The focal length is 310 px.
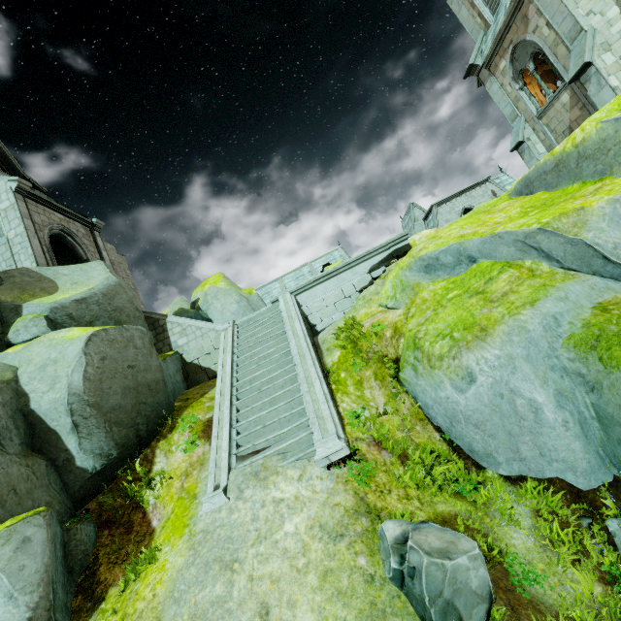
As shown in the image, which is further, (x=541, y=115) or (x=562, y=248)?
(x=541, y=115)

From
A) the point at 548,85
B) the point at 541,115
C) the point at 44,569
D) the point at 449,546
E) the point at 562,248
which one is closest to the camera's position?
the point at 449,546

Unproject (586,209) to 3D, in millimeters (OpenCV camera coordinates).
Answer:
(5439, -1998, 6117)

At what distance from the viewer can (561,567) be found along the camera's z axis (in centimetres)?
438

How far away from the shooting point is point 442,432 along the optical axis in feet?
21.9

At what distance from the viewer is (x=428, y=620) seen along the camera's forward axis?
11.8 ft

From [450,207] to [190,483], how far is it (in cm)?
3303

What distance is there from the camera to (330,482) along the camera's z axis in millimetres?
5844

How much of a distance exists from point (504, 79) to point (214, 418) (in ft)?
65.0

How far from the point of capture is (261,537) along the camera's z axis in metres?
5.22

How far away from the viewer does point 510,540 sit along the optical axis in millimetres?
4844

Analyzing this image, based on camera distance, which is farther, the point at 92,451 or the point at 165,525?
the point at 92,451

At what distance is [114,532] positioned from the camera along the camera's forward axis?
20.9 ft

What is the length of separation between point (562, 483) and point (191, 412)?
859 centimetres

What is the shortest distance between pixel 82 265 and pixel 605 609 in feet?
48.9

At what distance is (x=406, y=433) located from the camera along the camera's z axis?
679 centimetres

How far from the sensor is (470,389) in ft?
19.0

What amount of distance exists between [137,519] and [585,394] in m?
9.06

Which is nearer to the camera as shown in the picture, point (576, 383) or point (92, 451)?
point (576, 383)

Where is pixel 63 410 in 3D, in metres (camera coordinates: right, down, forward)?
(-5.40, 2.20, 6.79)

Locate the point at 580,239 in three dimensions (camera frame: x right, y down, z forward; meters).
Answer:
(5.11, -1.35, 5.88)

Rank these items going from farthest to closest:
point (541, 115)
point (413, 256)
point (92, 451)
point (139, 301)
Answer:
1. point (139, 301)
2. point (541, 115)
3. point (413, 256)
4. point (92, 451)

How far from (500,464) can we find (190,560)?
18.8ft
